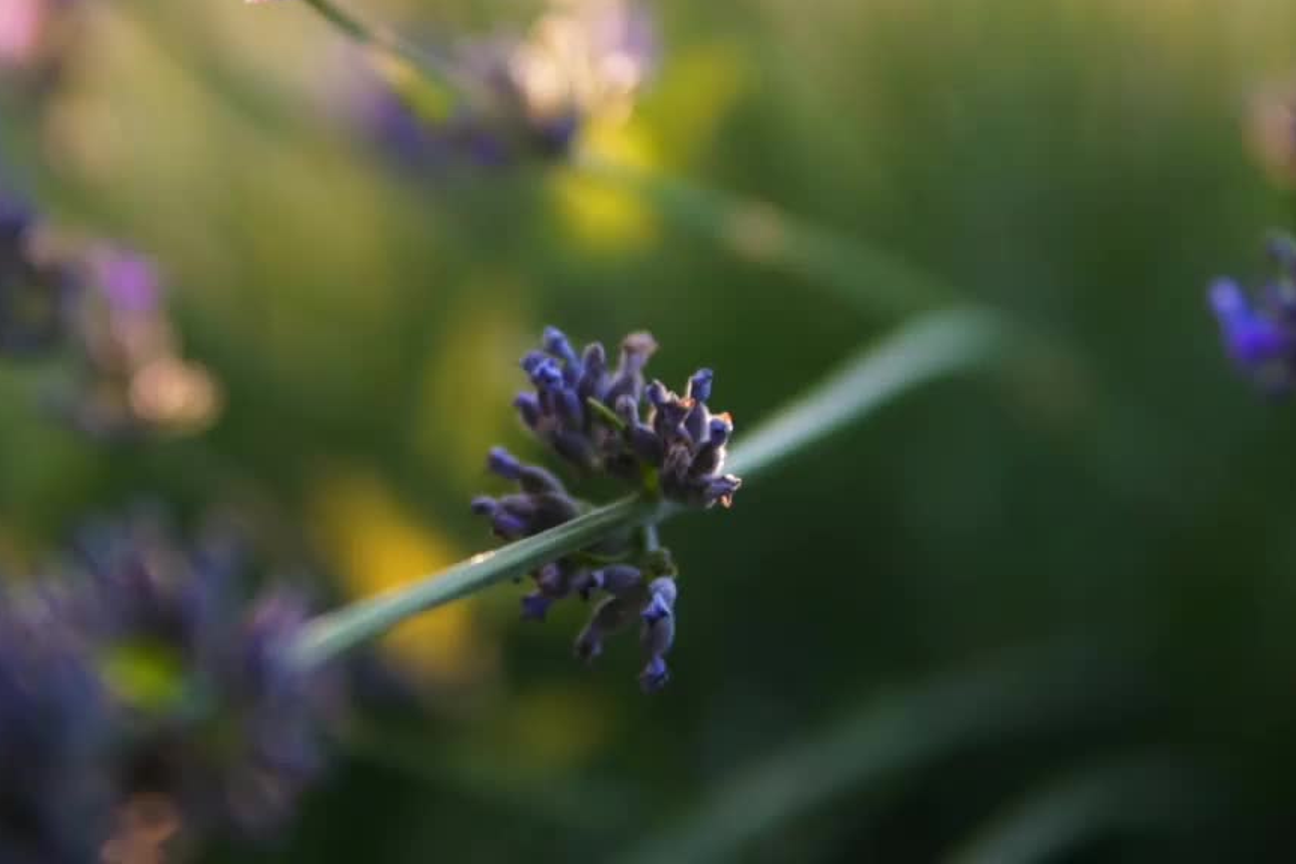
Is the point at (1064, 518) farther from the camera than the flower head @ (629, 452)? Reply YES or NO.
YES
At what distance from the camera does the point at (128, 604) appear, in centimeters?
26.7 cm
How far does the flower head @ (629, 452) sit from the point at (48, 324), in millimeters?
100 mm
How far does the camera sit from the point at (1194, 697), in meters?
0.342 m
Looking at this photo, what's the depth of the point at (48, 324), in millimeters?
280 mm
